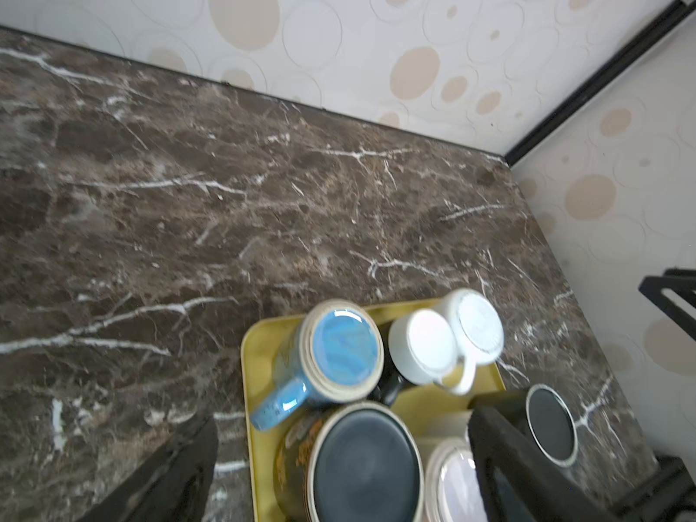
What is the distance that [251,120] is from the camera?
49.2 cm

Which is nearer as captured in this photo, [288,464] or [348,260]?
[288,464]

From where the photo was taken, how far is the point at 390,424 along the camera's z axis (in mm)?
252

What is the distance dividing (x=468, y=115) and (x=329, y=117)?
1.213 ft

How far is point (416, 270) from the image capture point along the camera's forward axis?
50.4 cm

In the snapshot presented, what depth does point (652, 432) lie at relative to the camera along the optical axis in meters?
0.61

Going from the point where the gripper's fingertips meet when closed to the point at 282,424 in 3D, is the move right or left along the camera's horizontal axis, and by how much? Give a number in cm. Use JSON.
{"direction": "left", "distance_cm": 6.9}

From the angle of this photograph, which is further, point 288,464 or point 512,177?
point 512,177

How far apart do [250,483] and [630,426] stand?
0.69 metres

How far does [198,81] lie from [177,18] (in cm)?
7.9

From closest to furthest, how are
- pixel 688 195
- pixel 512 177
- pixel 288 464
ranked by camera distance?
pixel 288 464 → pixel 688 195 → pixel 512 177

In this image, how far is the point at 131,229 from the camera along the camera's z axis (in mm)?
339

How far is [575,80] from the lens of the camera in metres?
0.70

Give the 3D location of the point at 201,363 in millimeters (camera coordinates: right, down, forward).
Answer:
(-158, 103, 312)

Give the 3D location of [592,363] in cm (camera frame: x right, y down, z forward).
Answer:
(49.2, 19.3, 59.3)

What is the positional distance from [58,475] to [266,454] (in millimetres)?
167

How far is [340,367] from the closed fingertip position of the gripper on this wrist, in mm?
163

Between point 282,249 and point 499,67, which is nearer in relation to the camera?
point 282,249

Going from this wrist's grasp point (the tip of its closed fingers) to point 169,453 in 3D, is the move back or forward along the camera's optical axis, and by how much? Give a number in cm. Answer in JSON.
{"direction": "back", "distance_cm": 2.2}

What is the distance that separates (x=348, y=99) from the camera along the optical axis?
2.040 feet

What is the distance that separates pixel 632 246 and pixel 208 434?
87.1 cm

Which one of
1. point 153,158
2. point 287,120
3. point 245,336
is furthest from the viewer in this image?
point 287,120

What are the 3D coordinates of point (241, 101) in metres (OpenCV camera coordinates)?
(-0.183, -0.256, 0.501)

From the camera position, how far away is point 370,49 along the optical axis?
547 millimetres

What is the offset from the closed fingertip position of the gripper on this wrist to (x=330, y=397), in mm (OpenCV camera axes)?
(-13, 55, 149)

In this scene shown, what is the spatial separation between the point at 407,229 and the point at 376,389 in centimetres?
29.3

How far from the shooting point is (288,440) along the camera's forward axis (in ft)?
0.92
